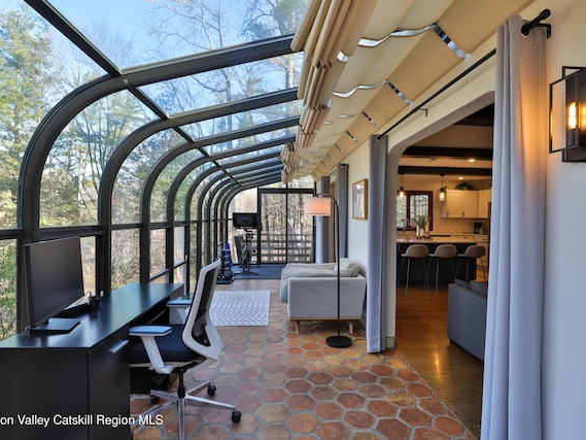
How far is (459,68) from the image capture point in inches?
82.9

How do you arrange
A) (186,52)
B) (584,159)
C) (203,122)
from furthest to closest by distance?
(203,122), (186,52), (584,159)

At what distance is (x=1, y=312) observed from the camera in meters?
1.92

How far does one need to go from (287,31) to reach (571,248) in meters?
2.19

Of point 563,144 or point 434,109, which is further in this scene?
point 434,109

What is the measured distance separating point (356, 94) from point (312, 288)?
2322mm

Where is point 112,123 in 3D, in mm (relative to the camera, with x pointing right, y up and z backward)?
(-1616, 868, -2820)

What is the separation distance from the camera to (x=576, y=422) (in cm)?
133

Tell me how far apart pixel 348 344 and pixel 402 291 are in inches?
119

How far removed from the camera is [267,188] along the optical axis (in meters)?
9.68

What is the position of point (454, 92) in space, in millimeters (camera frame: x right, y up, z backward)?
(1151, 908, -2183)

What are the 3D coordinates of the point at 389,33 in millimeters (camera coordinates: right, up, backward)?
(521, 1001, -1655)

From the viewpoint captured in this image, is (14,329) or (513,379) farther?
(14,329)

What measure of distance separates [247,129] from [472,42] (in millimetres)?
2803

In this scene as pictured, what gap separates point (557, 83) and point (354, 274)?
309 centimetres

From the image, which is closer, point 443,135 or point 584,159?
point 584,159

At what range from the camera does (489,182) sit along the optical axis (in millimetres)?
7991

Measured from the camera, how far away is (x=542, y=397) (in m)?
1.49

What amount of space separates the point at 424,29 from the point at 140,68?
1921 mm

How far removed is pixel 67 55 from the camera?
197cm

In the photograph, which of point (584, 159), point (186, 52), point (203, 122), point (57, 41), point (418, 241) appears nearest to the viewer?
point (584, 159)

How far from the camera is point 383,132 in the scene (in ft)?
11.1

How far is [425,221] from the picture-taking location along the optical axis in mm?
7408
